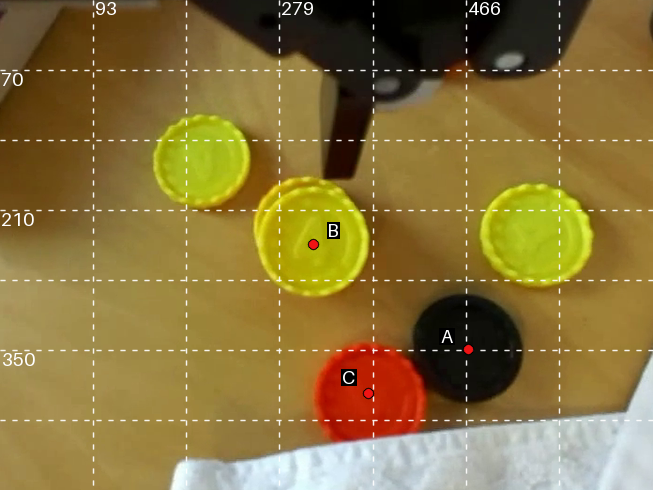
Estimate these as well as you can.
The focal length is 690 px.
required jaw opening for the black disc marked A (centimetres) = 3.1
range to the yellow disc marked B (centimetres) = 19.8
